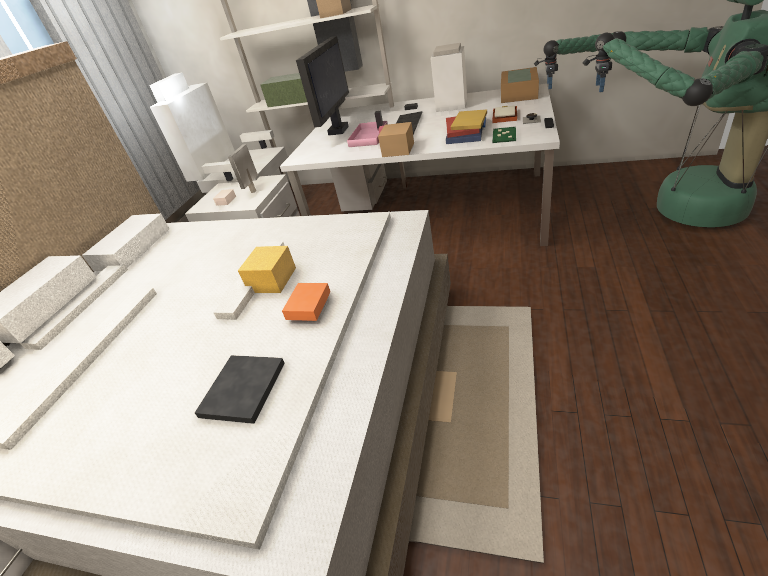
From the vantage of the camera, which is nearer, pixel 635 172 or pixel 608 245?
pixel 608 245

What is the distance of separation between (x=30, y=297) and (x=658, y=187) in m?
4.02

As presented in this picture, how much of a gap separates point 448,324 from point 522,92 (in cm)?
183.6

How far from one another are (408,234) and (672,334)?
1.44 meters

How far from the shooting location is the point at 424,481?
6.003 ft

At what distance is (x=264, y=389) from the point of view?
149.1 cm

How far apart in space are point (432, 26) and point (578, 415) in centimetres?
302.4

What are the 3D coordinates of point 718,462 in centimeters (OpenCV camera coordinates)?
(131.0, 68.4, 169.6)

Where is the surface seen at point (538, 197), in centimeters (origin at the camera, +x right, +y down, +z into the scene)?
(124.9, -73.2, 350.2)

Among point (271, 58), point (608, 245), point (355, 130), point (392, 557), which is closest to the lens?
point (392, 557)

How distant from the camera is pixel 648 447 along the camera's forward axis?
1790 mm

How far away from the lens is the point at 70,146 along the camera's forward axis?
7.895 feet

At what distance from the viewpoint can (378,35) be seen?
328.9 centimetres

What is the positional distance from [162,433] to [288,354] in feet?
1.60

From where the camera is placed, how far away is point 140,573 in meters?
1.34

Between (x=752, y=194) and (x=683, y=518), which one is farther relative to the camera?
(x=752, y=194)

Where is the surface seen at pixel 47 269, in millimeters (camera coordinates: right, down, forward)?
(-1674, -92, 2154)

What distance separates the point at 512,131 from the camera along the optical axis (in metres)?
2.72

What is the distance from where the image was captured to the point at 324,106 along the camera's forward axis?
3042mm

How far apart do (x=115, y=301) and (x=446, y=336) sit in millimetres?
1736

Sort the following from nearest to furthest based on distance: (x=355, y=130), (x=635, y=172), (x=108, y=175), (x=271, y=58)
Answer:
(x=108, y=175) < (x=355, y=130) < (x=635, y=172) < (x=271, y=58)

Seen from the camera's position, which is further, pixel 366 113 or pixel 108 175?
pixel 366 113

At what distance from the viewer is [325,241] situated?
225.6cm
